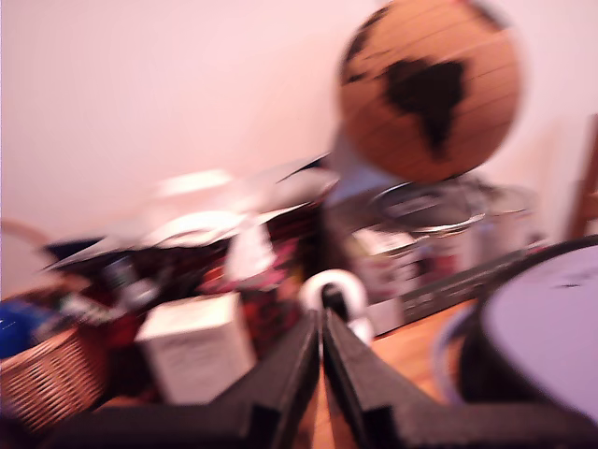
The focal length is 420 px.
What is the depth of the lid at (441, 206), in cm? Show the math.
Real size ≈ 15.5 cm
Opposite edges: (379, 212), (482, 203)
Size in pixels = √((482 − 379)² + (212 − 203)²) = 103 px
Depth = focal length × real size ÷ size in pixels = 420 × 15.5 ÷ 103 = 63.2 cm
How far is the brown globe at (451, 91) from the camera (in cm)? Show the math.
Real size ≈ 20.9 cm
Opposite edges: (340, 91), (518, 91)
Size in pixels = 518 − 340 = 178 px
Depth = focal length × real size ÷ size in pixels = 420 × 20.9 ÷ 178 = 49.3 cm
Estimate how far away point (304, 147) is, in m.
0.69
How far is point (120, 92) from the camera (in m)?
0.59
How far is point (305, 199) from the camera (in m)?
0.55
